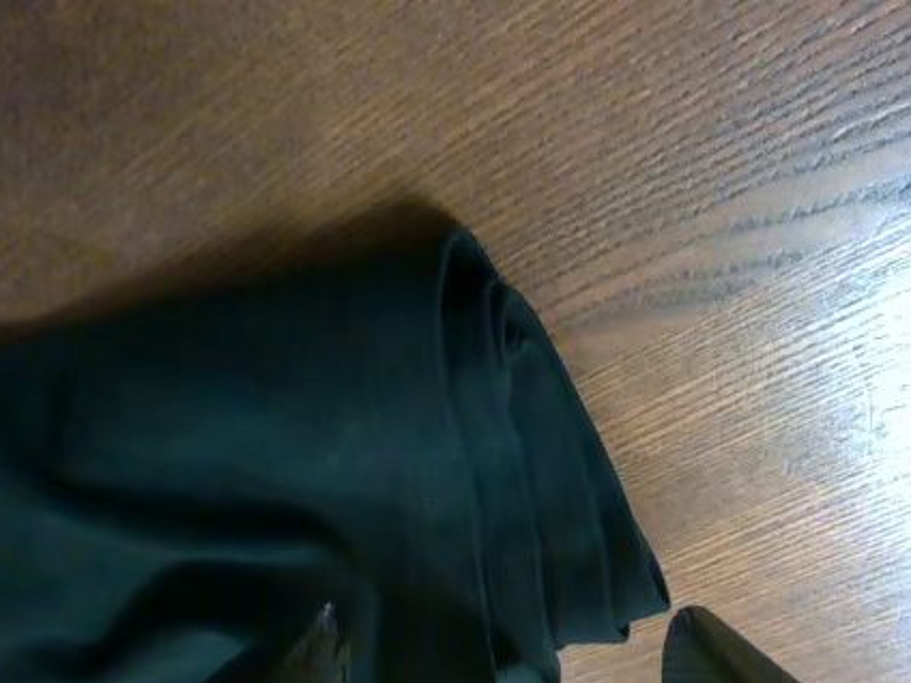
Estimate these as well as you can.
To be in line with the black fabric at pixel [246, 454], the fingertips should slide 66 millimeters left.
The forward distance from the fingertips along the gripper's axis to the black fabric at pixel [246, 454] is 83 millimeters.
